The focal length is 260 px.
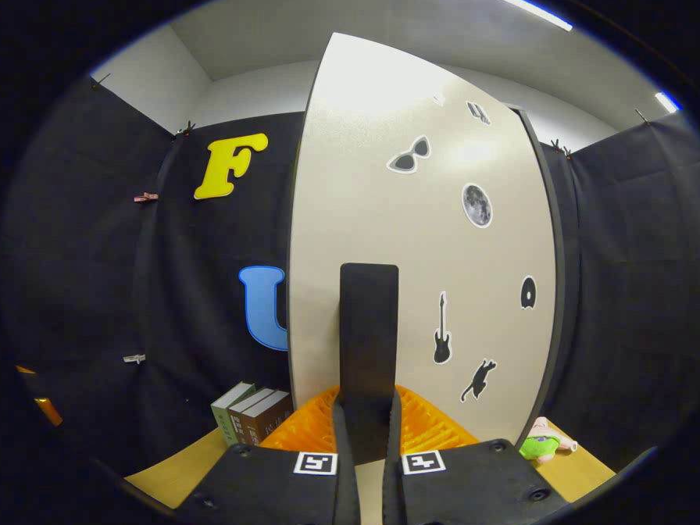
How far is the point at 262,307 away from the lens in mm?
799

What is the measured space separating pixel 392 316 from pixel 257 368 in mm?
841

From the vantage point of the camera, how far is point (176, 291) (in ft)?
2.65

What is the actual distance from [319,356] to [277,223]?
2.421ft

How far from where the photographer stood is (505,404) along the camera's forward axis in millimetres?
229

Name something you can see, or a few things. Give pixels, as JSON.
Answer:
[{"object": "small green plush toy", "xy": [540, 445]}]

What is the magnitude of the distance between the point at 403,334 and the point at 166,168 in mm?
1255

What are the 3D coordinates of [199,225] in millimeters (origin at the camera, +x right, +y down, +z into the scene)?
(-576, -165, 830)

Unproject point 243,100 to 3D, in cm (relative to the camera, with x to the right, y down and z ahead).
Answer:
(-56.0, -94.2, 94.8)

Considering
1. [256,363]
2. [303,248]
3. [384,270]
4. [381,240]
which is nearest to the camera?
[384,270]

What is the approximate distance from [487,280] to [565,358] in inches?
43.00

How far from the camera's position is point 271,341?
78.7 cm

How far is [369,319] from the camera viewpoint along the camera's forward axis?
0.13m

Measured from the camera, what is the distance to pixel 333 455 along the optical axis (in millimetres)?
65

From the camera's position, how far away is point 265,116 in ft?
2.88

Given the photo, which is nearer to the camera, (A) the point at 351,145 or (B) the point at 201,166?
(A) the point at 351,145

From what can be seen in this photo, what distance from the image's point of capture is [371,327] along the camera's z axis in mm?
129

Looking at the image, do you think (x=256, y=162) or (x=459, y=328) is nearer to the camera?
(x=459, y=328)
